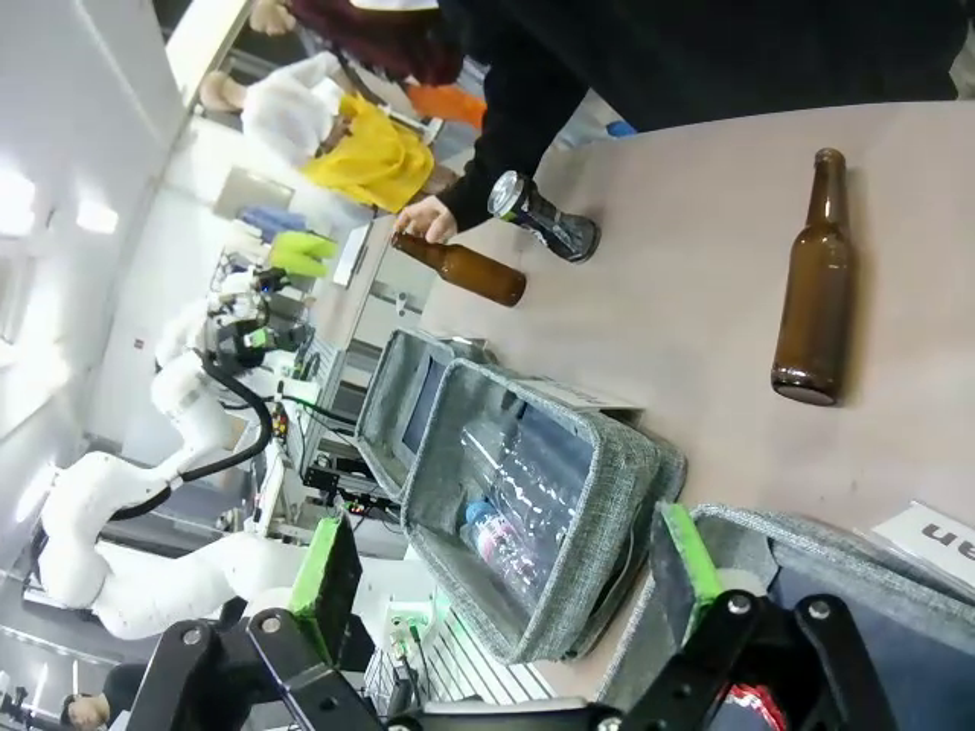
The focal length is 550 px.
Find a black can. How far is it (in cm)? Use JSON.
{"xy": [515, 201], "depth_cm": 58.3}
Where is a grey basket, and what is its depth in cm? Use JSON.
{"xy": [637, 471], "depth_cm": 41.1}
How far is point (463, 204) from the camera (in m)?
0.74
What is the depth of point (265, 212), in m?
5.05
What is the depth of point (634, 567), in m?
0.44
